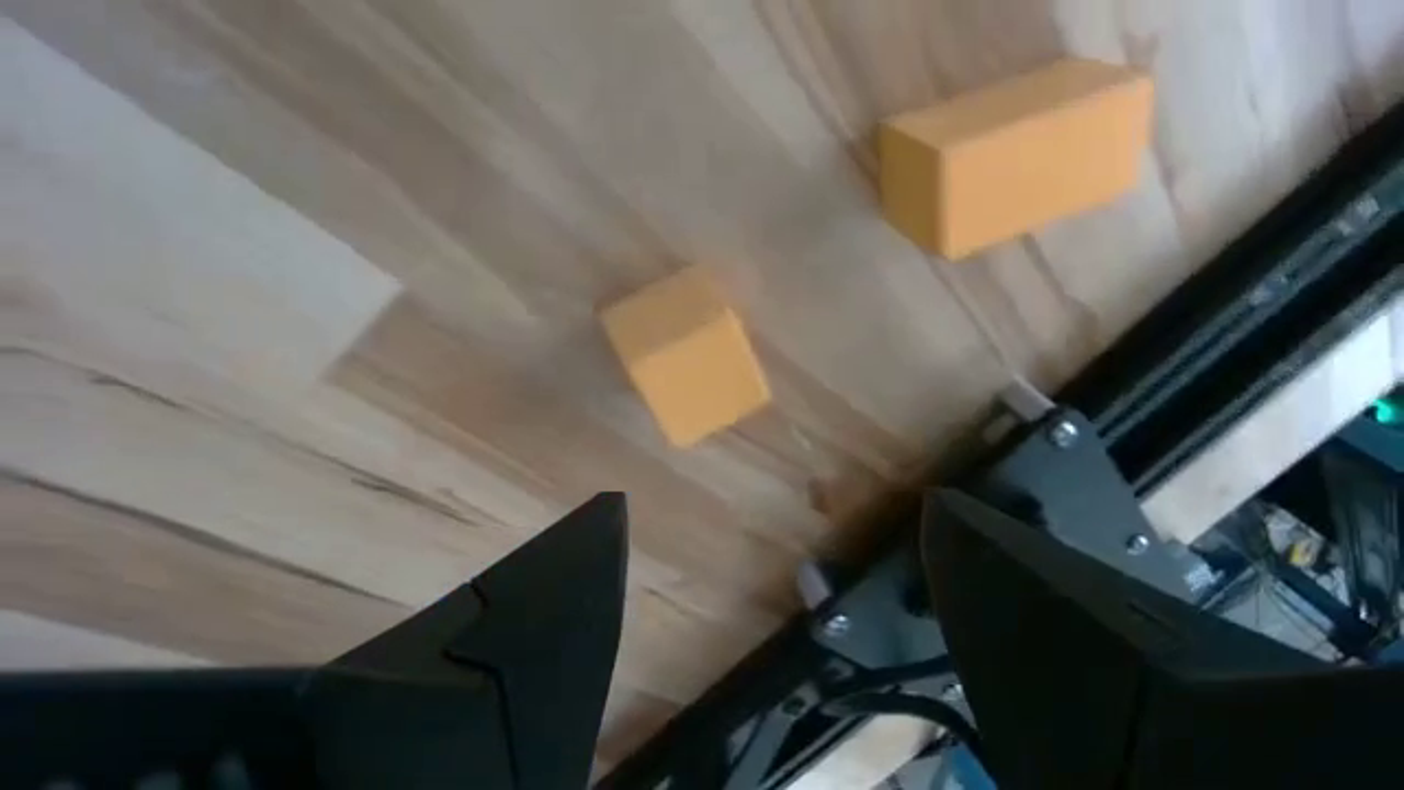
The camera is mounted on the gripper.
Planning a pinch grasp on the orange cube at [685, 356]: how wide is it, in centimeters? I'd estimate 3.0 centimeters.
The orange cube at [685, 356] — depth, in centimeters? Roughly 17.1 centimeters.
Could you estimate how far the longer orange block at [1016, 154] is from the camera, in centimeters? The depth is 17.2 centimeters.
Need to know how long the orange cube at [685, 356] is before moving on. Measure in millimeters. 43 millimeters, roughly.
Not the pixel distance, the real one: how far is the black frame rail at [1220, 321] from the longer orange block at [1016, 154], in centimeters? Estimated: 14.2 centimeters.
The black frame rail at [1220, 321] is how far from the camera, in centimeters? I'd say 25.6 centimeters.
